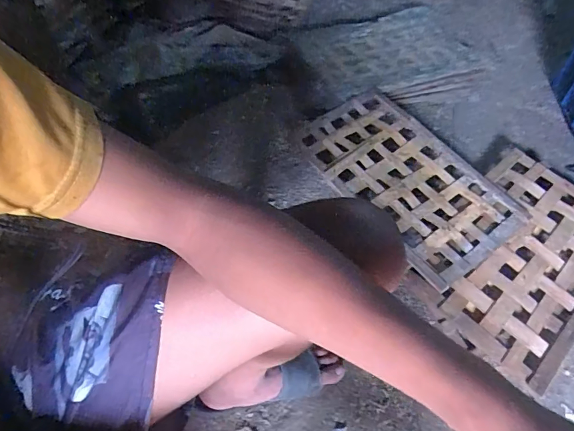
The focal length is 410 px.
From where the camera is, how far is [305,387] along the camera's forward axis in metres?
0.695

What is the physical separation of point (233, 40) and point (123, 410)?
43.79 inches

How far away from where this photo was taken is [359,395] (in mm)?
741

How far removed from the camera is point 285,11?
1.272 meters

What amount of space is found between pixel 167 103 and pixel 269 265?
94.0cm

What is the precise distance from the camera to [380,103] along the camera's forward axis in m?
1.161

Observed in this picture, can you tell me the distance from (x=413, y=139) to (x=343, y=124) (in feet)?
0.604

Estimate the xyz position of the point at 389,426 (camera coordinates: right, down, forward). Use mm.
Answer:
(178, 365, 712)

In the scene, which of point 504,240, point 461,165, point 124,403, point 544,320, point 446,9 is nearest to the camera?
point 124,403

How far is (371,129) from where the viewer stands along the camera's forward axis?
1.072 metres

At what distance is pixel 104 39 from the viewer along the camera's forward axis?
118.4 centimetres

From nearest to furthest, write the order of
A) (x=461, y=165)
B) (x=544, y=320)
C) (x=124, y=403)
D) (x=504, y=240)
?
(x=124, y=403)
(x=544, y=320)
(x=504, y=240)
(x=461, y=165)

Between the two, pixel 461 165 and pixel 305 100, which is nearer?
pixel 461 165

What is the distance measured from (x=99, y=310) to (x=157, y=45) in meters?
1.089

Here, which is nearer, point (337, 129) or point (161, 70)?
point (337, 129)

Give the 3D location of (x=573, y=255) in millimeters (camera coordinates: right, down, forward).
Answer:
(626, 88, 890)

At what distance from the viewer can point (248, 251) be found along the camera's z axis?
28.7cm

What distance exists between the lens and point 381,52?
49.83 inches

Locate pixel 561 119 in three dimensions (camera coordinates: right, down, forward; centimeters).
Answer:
(81.9, -28.8, 121.6)

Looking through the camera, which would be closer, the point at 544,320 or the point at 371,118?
the point at 544,320

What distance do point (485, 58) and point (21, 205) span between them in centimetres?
140.3

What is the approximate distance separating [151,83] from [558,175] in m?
1.091

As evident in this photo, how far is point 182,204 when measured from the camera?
0.952 feet
